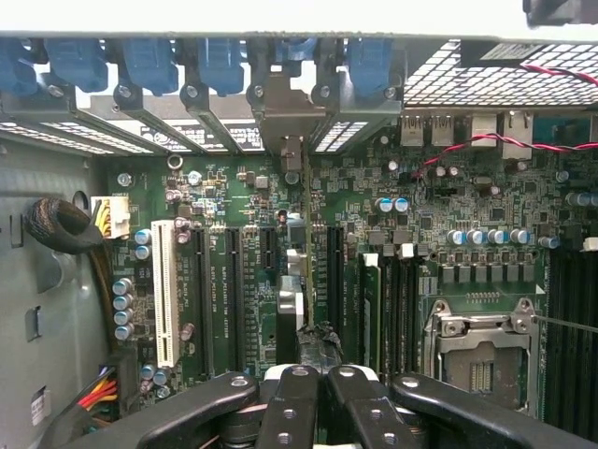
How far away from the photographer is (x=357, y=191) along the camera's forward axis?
226mm

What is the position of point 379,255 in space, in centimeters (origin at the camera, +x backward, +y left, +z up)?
(-21.6, -4.8, -1.6)

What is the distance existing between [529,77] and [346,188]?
108 mm

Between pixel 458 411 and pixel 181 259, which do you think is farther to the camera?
pixel 181 259

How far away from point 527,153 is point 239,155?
0.162 metres

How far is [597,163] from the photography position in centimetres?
23.1

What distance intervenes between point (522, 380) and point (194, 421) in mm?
235

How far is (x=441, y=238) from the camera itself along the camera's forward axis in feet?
0.755

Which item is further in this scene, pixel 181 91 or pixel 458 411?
pixel 181 91

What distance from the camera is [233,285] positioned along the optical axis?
224mm

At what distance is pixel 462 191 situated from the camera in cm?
22.9

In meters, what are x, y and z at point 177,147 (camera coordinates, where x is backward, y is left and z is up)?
(-0.204, 0.067, 0.045)

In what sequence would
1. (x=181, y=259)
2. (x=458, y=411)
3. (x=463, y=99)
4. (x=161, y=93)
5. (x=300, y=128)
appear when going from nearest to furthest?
(x=458, y=411) < (x=161, y=93) < (x=300, y=128) < (x=463, y=99) < (x=181, y=259)

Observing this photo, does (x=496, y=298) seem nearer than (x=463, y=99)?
No

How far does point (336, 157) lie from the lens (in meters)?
0.224

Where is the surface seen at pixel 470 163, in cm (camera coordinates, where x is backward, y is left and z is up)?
(-22.5, -10.6, 4.0)

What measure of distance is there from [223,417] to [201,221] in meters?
0.146

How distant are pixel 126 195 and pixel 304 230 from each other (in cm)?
12.1

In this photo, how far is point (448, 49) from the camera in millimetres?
112

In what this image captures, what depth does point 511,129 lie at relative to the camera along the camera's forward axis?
198mm

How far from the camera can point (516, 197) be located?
0.756 feet

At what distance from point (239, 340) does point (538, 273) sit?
0.195 meters

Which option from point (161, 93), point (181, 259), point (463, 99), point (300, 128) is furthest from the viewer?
point (181, 259)
